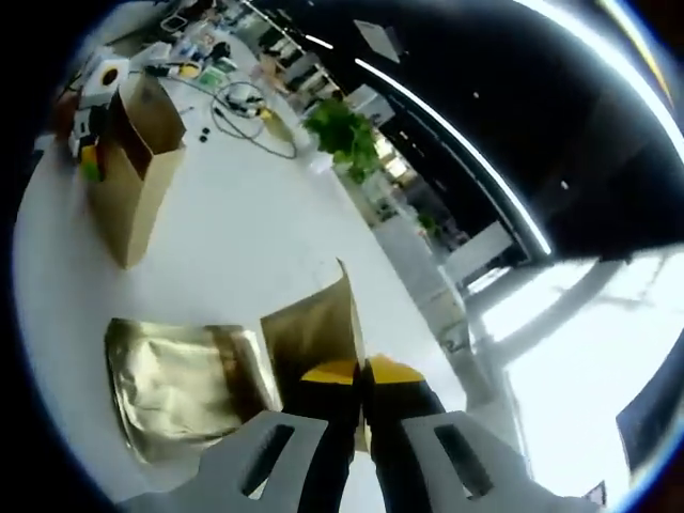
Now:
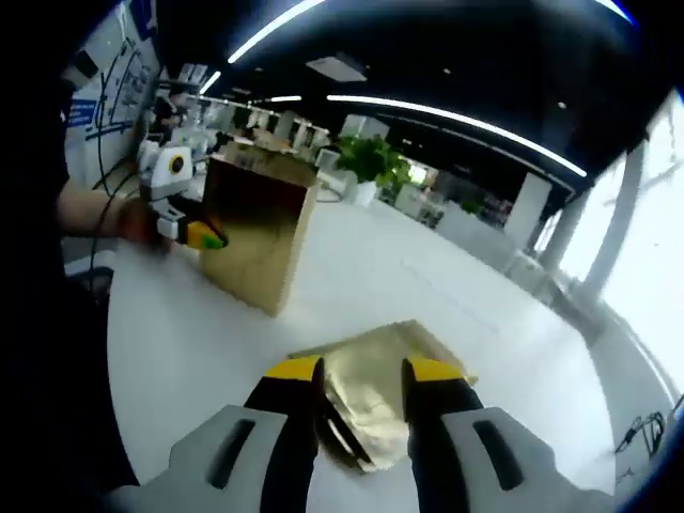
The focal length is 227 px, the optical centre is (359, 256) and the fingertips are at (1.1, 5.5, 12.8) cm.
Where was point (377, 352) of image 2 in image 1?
[187, 352]
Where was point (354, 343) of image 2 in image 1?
[164, 339]
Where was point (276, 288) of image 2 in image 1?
[126, 244]
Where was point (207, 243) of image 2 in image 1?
[89, 173]
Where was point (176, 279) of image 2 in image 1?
[70, 200]
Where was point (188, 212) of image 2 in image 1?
[93, 133]
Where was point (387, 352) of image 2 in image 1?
[198, 356]
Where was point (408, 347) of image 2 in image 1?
[219, 359]
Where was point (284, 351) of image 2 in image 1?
[113, 313]
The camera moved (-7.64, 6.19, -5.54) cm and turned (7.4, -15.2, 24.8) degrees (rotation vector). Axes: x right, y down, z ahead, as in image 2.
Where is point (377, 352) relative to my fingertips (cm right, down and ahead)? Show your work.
Same point in image 1: (187, 352)
Lens distortion: too large to triangulate
Estimated depth ~ 20.2 cm
Right of the camera ~ 1.7 cm
Down from the camera ~ 9.1 cm
Offset = (right, down, depth) - fingertips = (1.7, 9.1, 20.2) - (1.1, 5.5, 12.8) = (0.6, 3.6, 7.4) cm
Would closing now pinch that exact spot? no
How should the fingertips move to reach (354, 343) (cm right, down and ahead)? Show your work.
Same point in image 1: (164, 339)
Lens distortion: too large to triangulate
Estimated depth ~ 20.4 cm
Right of the camera ~ -0.5 cm
Down from the camera ~ 8.2 cm
Offset = (right, down, depth) - fingertips = (-0.5, 8.2, 20.4) - (1.1, 5.5, 12.8) = (-1.6, 2.7, 7.6) cm
Would closing now pinch that exact spot? no
